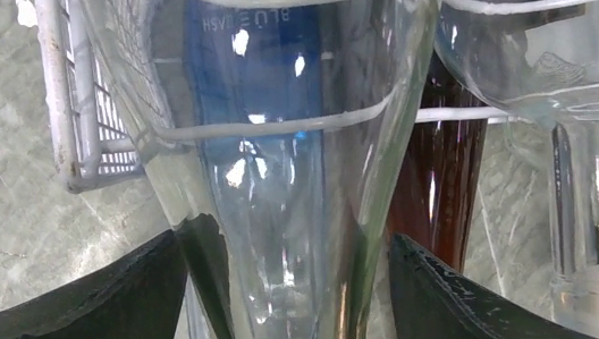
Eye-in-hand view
The camera sees point <117, 169> at a depth of 120mm.
Looking through the camera, point <211, 94> is about 120mm away.
The picture puts point <78, 220> at a depth of 239mm.
Measured point to point, point <587, 215> and point <78, 220> are 215mm apart.
Point <242, 170> lies at roughly 119mm from the camera.
The range from the camera to point <336, 202> is 120mm.
The nearer to the camera, of point <587, 215> and point <473, 271>, is point <587, 215>.
